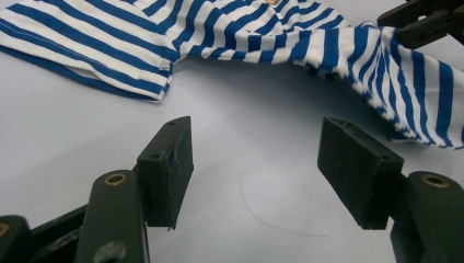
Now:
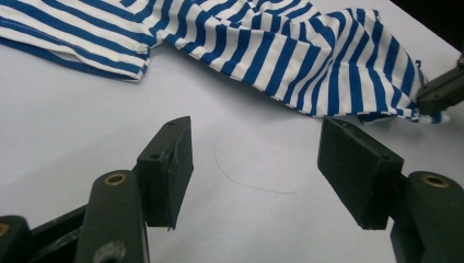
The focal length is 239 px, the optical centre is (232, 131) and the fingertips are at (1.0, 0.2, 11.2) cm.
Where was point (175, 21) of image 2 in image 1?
[201, 30]
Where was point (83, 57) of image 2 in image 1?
[102, 74]
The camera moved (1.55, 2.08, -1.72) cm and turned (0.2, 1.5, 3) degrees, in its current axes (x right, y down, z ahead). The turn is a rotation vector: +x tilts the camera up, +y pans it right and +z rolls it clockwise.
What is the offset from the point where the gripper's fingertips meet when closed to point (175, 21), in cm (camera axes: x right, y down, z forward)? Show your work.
In image 1: (201, 30)
Lens distortion: small
With the camera's turn undone = (201, 30) rotated by (-0.2, -1.5, -3) degrees = (189, 33)
Shift in x = 189 - 175 = 14 px
Pixels from centre = 189 - 232 = -43 px
Depth = (focal length * move right - pixels from centre * move ahead) / shift = (239 * 1.55 - (-43) * (-1.72)) / 14 = (370.45 - 73.96) / 14 = 296.49 / 14 = 21.2 cm
Right of the camera = (x - centre x) * depth / focal length = (175 - 232) * 21.2 / 239 = -5.1 cm
Down from the camera = (y - centre y) * depth / focal length = (21 - 131) * 21.2 / 239 = -9.8 cm
From the fingertips = (right, down, depth) - fingertips = (-5.1, -9.8, 21.2) - (1.0, 0.2, 11.2) = (-6.1, -10.0, 10.0) cm
Between the fingers? no
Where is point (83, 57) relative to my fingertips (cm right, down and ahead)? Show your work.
In image 1: (102, 74)
Lens distortion: small
With the camera's turn undone = (102, 74) rotated by (-0.2, -1.5, -3) degrees = (91, 81)
Shift in y = 81 - 57 = 24 px
Pixels from centre = 81 - 131 = -50 px
Depth = (focal length * move down - pixels from centre * move ahead) / shift = (239 * 2.08 - (-50) * (-1.72)) / 24 = (497.12 - 86) / 24 = 411.12 / 24 = 17.1 cm
Right of the camera = (x - centre x) * depth / focal length = (83 - 232) * 17.1 / 239 = -10.7 cm
Down from the camera = (y - centre y) * depth / focal length = (57 - 131) * 17.1 / 239 = -5.3 cm
From the fingertips = (right, down, depth) - fingertips = (-10.7, -5.3, 17.1) - (1.0, 0.2, 11.2) = (-11.7, -5.5, 5.9) cm
Between the fingers? no
